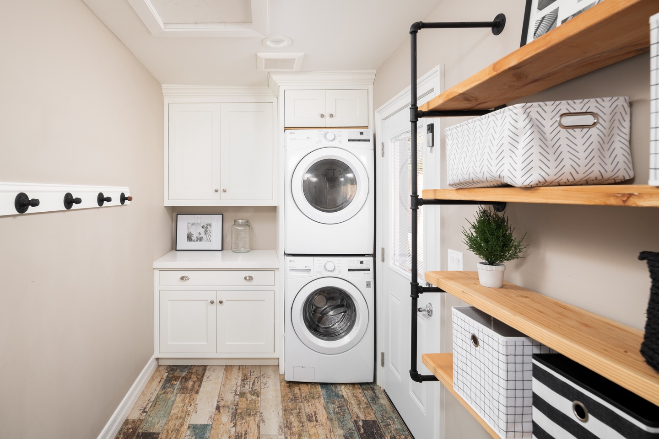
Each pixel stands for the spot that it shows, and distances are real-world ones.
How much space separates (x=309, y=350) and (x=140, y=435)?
1129 mm

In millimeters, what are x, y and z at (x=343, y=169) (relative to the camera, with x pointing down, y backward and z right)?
(-365, -2502, 98)

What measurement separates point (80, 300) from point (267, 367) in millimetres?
1607

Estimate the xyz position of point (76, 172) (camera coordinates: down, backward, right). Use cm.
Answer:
(-23, -167, -123)

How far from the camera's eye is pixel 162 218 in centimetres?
296

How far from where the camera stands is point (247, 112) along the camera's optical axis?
9.83ft

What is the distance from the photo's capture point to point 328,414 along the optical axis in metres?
2.20

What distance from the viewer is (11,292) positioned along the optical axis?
4.14 feet

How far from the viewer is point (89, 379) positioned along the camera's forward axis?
1.77 metres

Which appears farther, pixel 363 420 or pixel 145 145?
pixel 145 145

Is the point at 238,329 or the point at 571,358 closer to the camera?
the point at 571,358

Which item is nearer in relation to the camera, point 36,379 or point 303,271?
point 36,379

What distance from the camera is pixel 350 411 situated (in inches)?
88.0

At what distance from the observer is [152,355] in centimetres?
271

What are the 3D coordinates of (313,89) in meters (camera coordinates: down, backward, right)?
(-0.99, -2.62, -0.12)

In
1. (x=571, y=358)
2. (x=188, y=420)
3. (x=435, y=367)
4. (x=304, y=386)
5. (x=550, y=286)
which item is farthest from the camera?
(x=304, y=386)

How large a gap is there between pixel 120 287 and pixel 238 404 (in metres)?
1.08

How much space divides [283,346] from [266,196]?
126 cm

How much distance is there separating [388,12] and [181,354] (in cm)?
280

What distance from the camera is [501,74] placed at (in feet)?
2.82

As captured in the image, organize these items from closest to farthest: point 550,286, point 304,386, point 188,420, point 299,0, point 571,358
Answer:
point 571,358 < point 550,286 < point 299,0 < point 188,420 < point 304,386

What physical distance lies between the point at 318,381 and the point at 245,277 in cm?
96

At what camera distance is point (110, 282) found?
6.54 ft
